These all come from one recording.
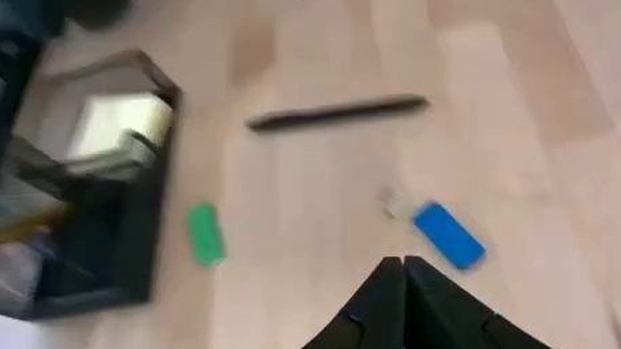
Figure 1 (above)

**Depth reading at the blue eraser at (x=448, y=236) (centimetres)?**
26.9

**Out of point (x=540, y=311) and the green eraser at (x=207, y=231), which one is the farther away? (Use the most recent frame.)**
green eraser at (x=207, y=231)

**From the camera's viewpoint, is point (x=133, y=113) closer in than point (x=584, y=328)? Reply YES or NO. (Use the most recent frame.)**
NO

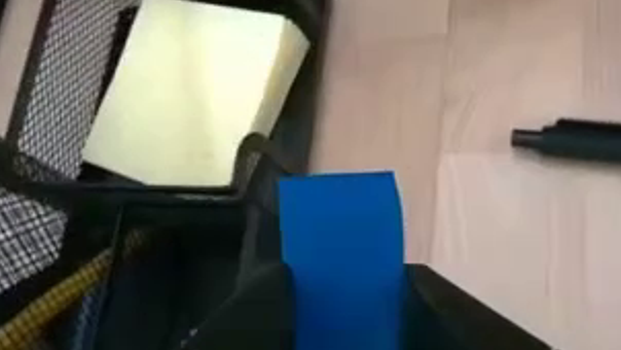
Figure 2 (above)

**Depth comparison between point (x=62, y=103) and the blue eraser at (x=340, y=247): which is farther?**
point (x=62, y=103)

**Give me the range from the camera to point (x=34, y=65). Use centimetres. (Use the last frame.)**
26.4

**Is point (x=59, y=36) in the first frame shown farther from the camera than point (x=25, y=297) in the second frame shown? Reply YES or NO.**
YES

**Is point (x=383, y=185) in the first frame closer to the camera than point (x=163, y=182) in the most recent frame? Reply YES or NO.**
NO

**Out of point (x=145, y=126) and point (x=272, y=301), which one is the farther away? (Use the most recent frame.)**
point (x=145, y=126)

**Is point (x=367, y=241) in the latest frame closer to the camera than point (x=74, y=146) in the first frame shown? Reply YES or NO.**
YES

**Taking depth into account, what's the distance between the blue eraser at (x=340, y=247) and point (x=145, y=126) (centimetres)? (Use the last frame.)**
17.9

